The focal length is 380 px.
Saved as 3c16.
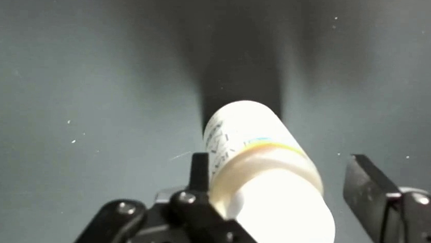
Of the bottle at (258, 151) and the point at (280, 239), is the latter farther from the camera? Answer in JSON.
{"estimate": false}
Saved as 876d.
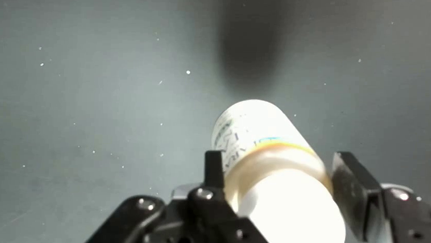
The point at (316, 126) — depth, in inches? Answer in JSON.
{"estimate_in": 13.3}
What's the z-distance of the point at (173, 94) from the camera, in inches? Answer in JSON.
{"estimate_in": 12.8}
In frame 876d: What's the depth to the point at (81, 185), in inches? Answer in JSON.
{"estimate_in": 13.7}
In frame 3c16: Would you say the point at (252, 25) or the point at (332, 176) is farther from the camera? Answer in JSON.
{"estimate": "point at (332, 176)"}
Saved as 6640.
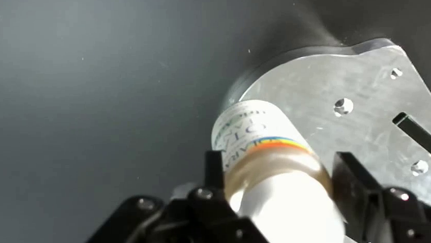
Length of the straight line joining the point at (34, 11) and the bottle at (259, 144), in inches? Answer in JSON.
{"estimate_in": 8.5}
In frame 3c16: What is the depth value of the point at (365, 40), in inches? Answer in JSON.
{"estimate_in": 9.0}
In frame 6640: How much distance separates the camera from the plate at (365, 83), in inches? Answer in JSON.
{"estimate_in": 11.7}
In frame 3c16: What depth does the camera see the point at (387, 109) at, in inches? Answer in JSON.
{"estimate_in": 9.6}
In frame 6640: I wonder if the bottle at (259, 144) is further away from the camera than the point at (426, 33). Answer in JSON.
{"estimate": false}
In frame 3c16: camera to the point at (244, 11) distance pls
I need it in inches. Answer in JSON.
{"estimate_in": 8.6}
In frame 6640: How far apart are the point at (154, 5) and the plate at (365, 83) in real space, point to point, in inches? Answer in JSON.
{"estimate_in": 6.8}
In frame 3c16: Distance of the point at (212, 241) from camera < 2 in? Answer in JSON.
{"estimate": false}
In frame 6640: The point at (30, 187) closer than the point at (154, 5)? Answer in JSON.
{"estimate": false}
